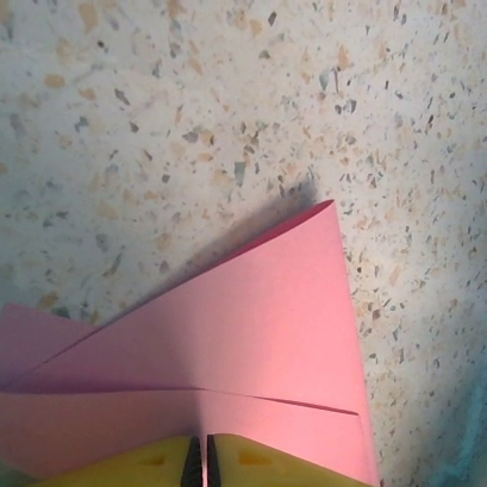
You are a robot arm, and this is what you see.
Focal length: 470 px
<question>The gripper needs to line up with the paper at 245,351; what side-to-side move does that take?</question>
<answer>Estimate: 0.9 centimeters right.</answer>
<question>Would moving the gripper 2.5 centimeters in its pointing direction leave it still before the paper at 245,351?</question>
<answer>nope</answer>
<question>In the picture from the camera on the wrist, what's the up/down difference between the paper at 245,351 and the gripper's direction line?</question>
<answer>You need 1.8 centimeters up.</answer>
